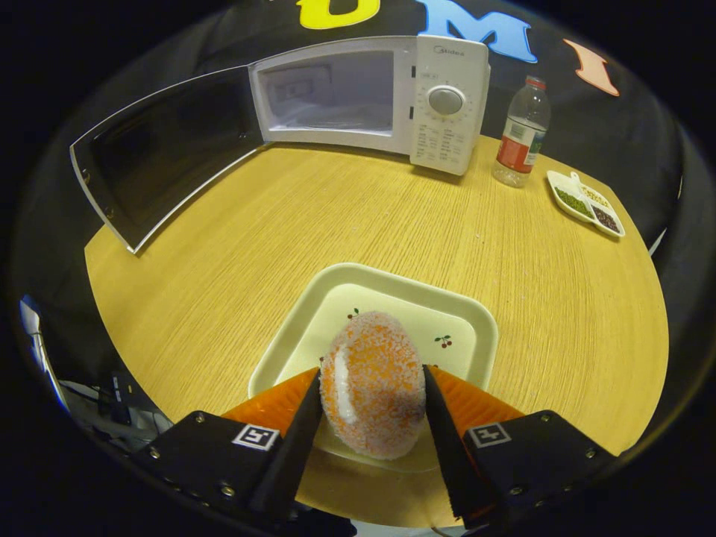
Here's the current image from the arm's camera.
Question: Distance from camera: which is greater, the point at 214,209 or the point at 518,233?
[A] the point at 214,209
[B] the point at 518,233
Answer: A

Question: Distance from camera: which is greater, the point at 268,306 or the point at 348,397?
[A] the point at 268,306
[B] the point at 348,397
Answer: A

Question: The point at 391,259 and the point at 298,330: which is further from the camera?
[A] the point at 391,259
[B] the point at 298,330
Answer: A

